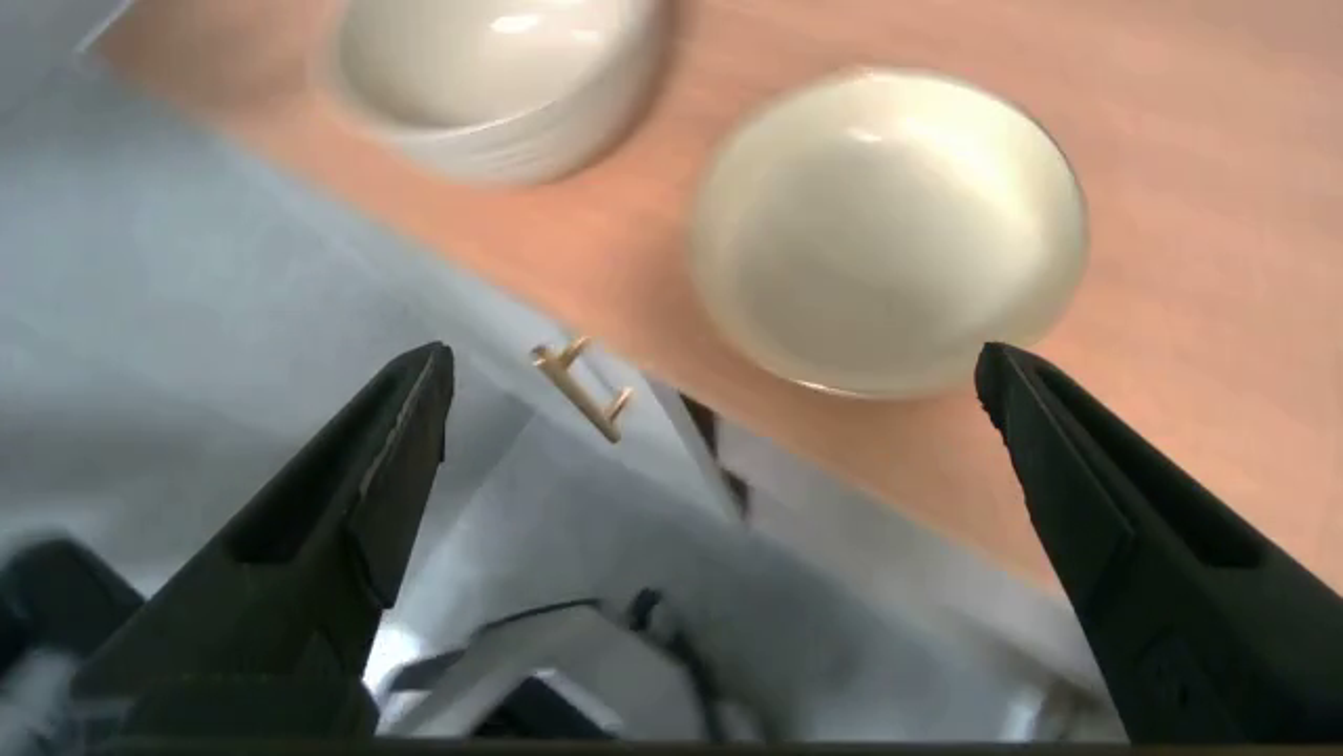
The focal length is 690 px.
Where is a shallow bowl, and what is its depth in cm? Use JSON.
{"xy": [892, 221], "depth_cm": 27.8}
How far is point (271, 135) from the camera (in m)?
0.405
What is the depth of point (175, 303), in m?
0.568
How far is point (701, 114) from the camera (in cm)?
33.7
